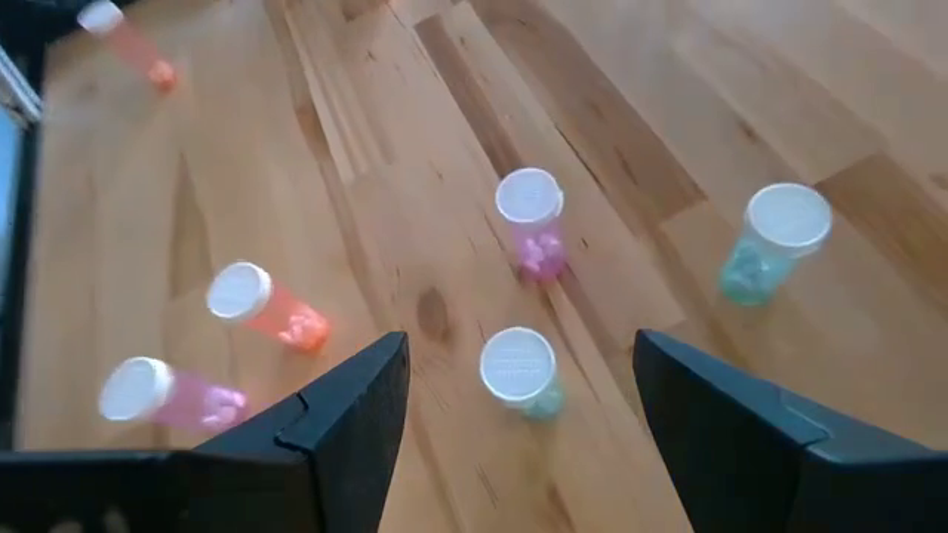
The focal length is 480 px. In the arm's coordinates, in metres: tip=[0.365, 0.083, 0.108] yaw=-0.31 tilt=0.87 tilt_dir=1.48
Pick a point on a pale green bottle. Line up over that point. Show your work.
Pale green bottle: at (517, 367)
Spot straight below the gripper: (576, 429)
Gap right in the picture ≈ -0.014 m
Gap up in the picture ≈ 0.012 m
Picture right, in the arm's axes = (cos(yaw), sin(yaw)) = (cos(-0.31), sin(-0.31)) = (0.952, -0.305)
Picture up, in the arm's axes = (-sin(yaw), cos(yaw)) = (0.305, 0.952)
Move = gap right × picture right + gap up × picture up = -0.014 × (0.952, -0.305) + 0.012 × (0.305, 0.952) = (-0.010, 0.016) m
New position = tip + move = (0.365, 0.083) + (-0.010, 0.016) = (0.355, 0.099) m
Distance to move = √((-0.010)² + 0.016²) = 0.019 m
Lined up before the move (within 0.02 m)? 0.019 < 0.02, so yes
